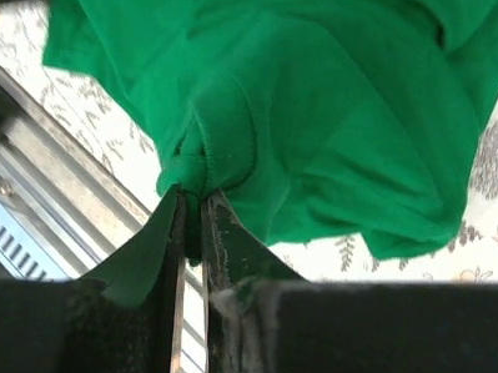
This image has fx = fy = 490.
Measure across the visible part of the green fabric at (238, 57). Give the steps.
Real span ~ 32.5 cm
Endpoints: (50, 18), (491, 110)
Span in the image = sqrt((491 - 50)**2 + (110 - 18)**2) = 450 px
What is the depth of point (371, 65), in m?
0.29
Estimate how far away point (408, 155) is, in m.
0.28
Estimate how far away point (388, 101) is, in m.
0.29
